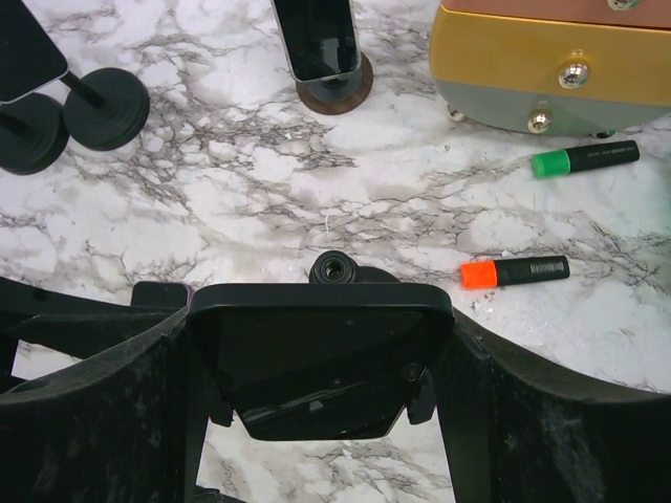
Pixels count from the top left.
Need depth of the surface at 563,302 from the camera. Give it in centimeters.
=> The surface at 563,302 lies at roughly 41.5 centimeters from the camera.
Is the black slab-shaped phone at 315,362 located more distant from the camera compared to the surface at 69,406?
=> yes
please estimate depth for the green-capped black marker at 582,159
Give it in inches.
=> The distance from the camera to the green-capped black marker at 582,159 is 16.7 inches.
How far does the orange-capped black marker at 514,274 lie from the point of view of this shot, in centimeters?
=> The orange-capped black marker at 514,274 lies at roughly 41.1 centimeters from the camera.
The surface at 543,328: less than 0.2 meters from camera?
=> no
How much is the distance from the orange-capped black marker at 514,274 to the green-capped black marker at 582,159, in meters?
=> The straight-line distance between the orange-capped black marker at 514,274 and the green-capped black marker at 582,159 is 0.143 meters.
